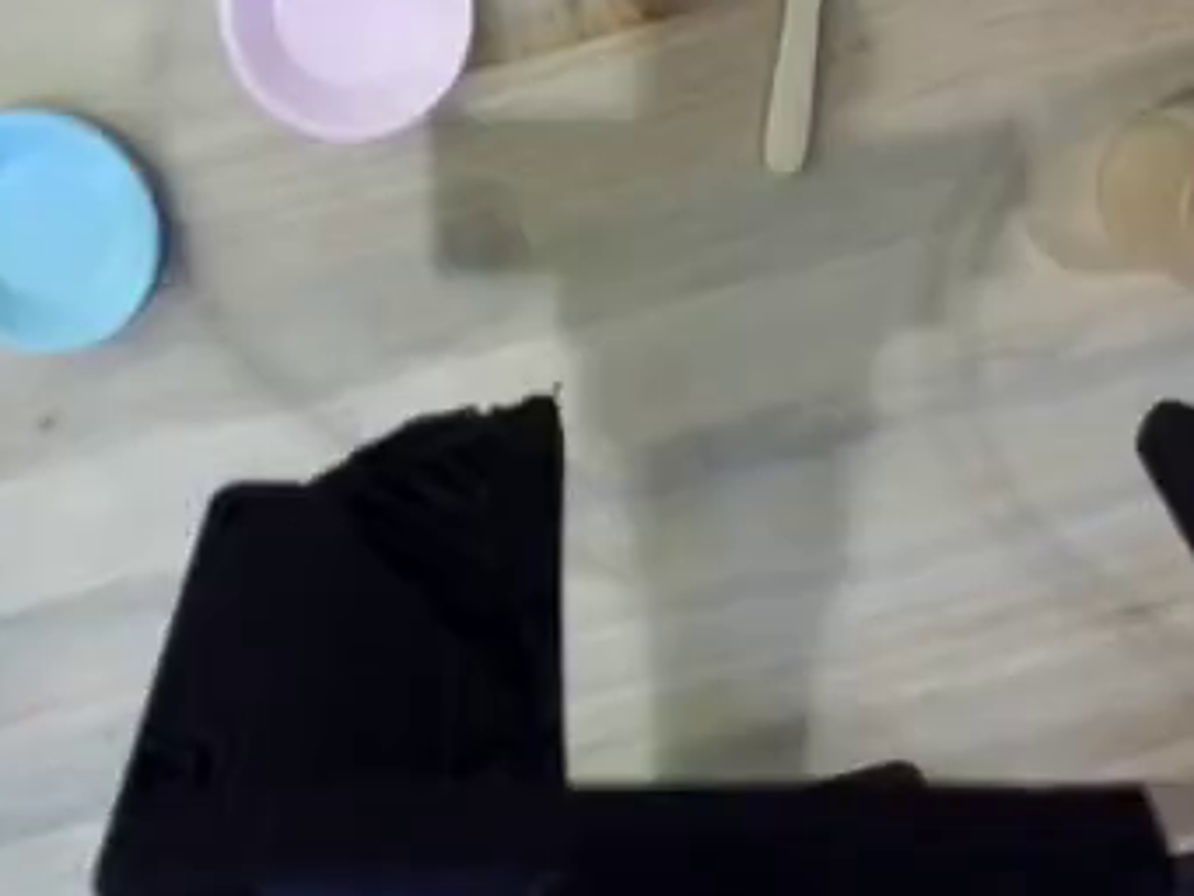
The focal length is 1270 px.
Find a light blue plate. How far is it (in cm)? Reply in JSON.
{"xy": [36, 208], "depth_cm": 41.8}
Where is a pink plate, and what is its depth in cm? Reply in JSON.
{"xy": [348, 5], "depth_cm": 40.3}
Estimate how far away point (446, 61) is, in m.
0.402
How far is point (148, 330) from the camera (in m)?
0.435
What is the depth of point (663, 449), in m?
0.448
